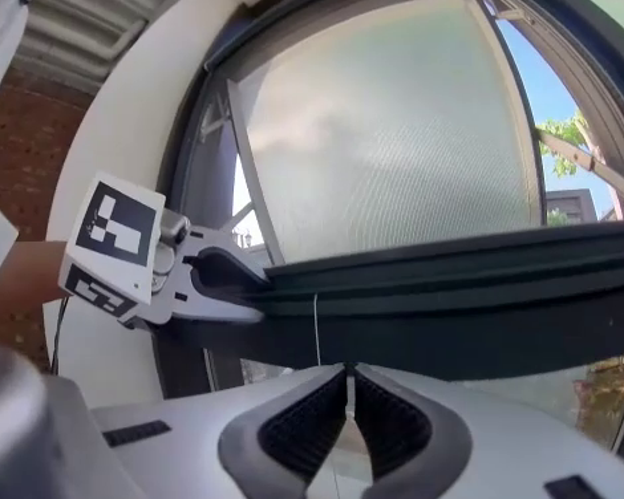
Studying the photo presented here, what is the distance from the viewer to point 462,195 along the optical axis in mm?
391

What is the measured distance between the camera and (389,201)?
0.49m

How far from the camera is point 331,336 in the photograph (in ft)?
0.65

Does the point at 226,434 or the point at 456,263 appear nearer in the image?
the point at 226,434

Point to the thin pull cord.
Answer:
[316,329]

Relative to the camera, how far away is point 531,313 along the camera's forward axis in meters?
0.10

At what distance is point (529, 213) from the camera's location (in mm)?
306

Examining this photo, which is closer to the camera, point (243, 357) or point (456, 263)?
point (456, 263)

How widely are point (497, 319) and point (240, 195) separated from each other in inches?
28.65

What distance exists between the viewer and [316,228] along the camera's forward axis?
616 mm

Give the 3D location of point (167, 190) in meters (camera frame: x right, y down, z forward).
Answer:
(-0.374, -0.154, 0.474)

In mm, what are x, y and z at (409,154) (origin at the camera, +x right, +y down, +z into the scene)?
(232, -241, 436)

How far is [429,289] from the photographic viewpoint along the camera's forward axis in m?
0.14

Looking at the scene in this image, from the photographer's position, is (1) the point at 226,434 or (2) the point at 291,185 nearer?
(1) the point at 226,434

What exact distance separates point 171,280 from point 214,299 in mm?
44

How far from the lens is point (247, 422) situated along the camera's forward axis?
0.05 metres

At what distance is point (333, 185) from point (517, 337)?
531 mm

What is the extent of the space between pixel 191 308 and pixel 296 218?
496mm
